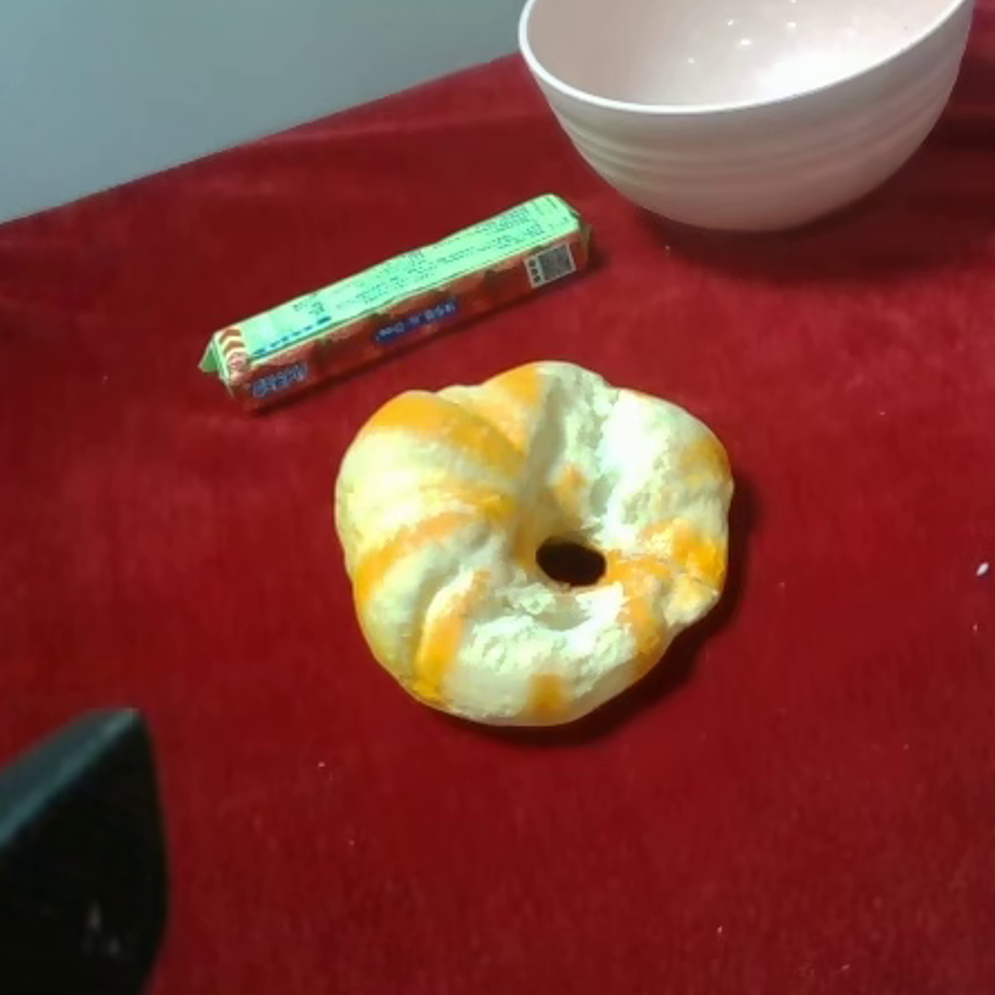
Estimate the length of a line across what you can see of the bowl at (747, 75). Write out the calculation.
Actual span ≈ 13.0 cm
Edges: (534, 75), (955, 75)
Apparent span = 955 − 534 = 421 px
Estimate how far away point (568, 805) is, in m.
0.323
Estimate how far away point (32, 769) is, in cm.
9.4
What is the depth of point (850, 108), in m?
0.396
